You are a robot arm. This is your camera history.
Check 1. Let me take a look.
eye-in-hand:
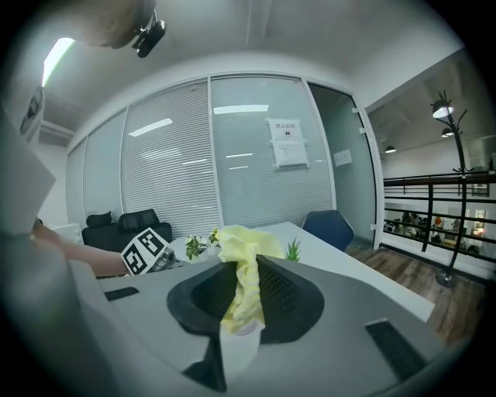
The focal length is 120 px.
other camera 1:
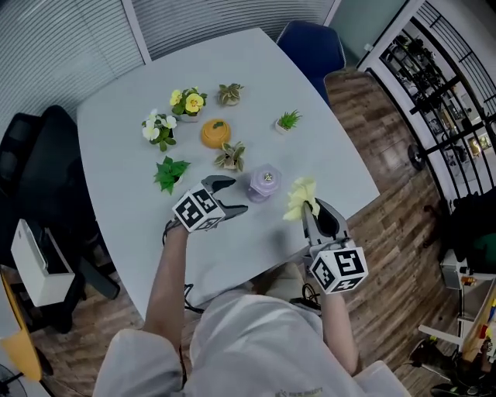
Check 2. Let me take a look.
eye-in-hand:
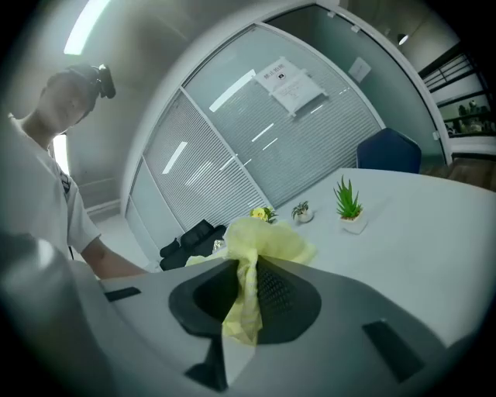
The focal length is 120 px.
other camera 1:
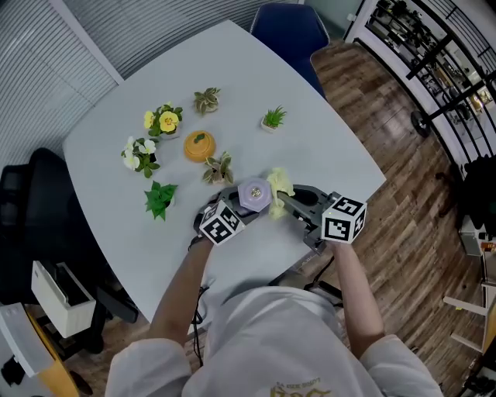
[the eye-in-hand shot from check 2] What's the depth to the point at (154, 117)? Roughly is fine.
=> Close to 117 centimeters.
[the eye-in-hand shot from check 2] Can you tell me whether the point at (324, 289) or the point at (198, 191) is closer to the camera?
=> I'd say the point at (324, 289).
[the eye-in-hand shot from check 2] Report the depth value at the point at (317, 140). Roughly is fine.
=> Roughly 72 centimeters from the viewpoint.
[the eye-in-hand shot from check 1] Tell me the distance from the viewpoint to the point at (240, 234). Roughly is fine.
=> 11 centimeters.
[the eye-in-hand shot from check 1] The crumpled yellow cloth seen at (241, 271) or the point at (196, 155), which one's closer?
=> I'd say the crumpled yellow cloth seen at (241, 271).
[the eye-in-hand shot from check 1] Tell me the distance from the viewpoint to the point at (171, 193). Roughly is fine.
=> 96 centimeters from the camera.
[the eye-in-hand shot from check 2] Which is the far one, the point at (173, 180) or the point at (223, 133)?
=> The farther one is the point at (173, 180).
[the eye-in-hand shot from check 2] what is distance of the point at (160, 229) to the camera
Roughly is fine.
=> That's 159 centimeters.
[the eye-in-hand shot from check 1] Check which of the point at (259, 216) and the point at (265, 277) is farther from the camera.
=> The point at (259, 216), it's more distant.
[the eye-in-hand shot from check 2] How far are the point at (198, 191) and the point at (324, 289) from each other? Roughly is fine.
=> Roughly 124 centimeters in a straight line.
